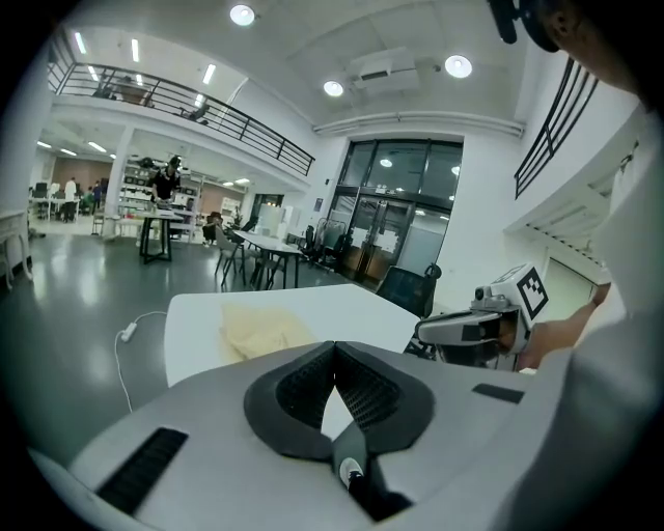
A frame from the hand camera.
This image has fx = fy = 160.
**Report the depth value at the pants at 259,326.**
About 0.44 meters from the camera.

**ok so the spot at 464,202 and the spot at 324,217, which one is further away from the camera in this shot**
The spot at 324,217, I'd say.

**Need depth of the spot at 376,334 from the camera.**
The camera is 0.62 meters from the spot at 376,334.

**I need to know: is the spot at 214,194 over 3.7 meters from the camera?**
Yes.

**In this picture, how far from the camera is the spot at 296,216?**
I'd say 5.50 meters.

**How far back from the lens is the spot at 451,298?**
Approximately 2.90 meters.

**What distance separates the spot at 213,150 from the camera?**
That's 2.79 meters.

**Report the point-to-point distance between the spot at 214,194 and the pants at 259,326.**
Estimated: 8.17 meters.

